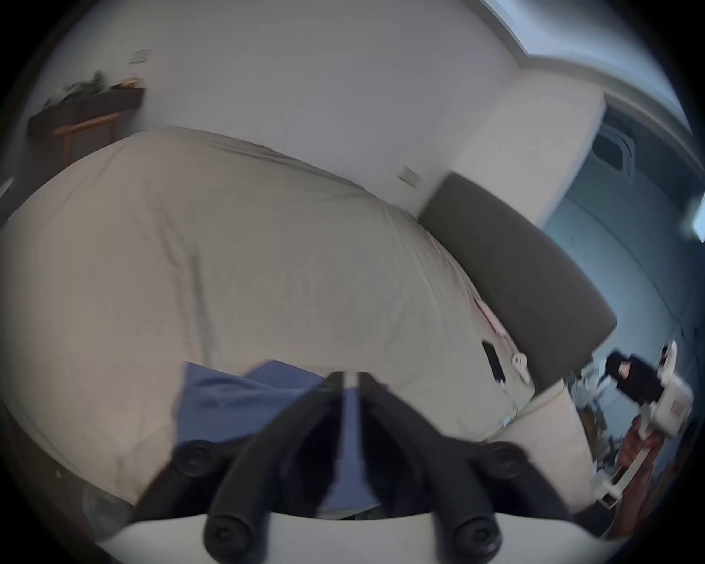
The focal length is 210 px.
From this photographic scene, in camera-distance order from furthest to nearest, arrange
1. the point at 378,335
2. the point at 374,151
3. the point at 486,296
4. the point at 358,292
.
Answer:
the point at 374,151 > the point at 486,296 > the point at 358,292 > the point at 378,335

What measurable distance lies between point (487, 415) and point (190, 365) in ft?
1.983

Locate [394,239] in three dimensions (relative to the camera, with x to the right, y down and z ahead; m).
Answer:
(0.182, -0.190, 0.880)

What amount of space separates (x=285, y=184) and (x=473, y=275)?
3.594ft

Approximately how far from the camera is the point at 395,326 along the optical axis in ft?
1.470

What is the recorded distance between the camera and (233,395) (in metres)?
0.185

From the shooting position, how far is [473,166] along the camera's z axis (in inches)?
48.48

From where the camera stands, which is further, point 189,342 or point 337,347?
point 337,347

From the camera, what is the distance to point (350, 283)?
0.477m

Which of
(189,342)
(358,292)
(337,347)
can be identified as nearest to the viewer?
(189,342)

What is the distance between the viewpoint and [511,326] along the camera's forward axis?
0.840 m

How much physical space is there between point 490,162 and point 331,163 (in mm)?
1122

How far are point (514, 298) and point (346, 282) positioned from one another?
0.923 m

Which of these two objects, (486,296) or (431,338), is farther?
(486,296)

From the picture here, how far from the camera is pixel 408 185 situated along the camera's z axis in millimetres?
1447

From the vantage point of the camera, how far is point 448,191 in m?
1.366

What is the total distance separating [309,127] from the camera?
1025 millimetres

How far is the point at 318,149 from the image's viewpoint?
1.141 metres

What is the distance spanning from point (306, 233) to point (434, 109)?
53.84 inches

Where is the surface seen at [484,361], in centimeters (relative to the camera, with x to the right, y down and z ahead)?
(41.7, 25.0, 54.5)

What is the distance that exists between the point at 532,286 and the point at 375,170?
1209 millimetres

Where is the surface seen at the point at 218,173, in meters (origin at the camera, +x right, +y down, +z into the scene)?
(-0.447, -0.365, 0.540)

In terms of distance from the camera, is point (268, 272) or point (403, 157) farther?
point (403, 157)
